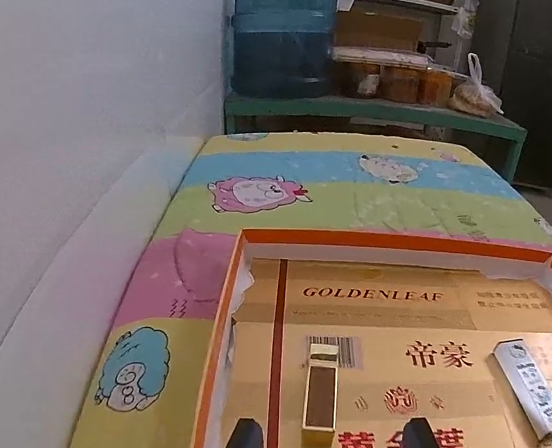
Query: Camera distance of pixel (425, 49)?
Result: 75.4 inches
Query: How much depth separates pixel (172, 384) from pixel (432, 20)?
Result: 66.0 inches
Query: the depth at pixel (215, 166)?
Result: 22.6 inches
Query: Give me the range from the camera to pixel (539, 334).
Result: 10.1 inches
